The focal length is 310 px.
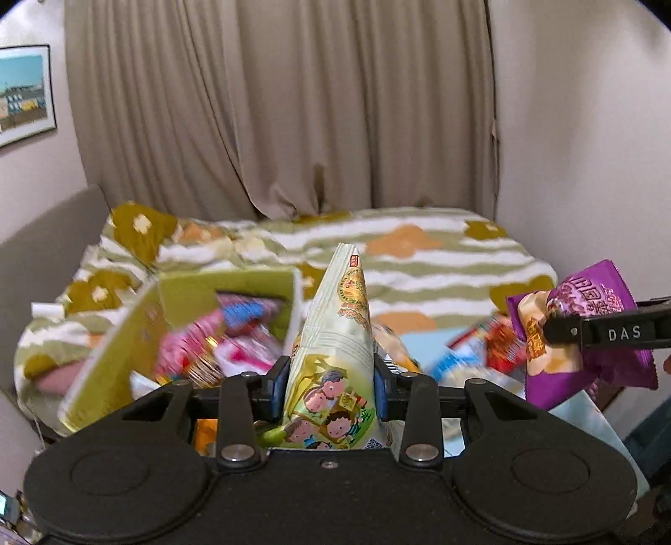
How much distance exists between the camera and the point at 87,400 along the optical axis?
27.5 cm

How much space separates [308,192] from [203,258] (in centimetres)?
58.4

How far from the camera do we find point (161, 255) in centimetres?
112.1

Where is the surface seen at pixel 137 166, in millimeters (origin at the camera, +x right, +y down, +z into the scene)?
(-1000, -641, 1300)

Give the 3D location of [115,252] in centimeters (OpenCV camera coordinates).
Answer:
(-90.9, -16.0, 108.4)

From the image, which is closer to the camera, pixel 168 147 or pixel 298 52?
pixel 298 52

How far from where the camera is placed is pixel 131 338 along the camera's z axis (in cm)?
38.5

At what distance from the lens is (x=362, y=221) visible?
1.25m

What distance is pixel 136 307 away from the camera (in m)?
0.41

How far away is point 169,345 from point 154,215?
38.49 inches

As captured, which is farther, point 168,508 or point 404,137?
point 404,137

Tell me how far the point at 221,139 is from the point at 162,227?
503mm

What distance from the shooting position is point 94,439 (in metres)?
0.05

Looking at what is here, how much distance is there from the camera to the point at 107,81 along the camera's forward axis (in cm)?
100.5

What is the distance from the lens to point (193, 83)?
1.11m

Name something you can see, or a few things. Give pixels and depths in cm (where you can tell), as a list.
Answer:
- green striped flower blanket [420, 252]: 105.0 cm
- yellow-green box [126, 331]: 37.5 cm
- wall [587, 147]

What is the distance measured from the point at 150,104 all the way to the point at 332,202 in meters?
1.06
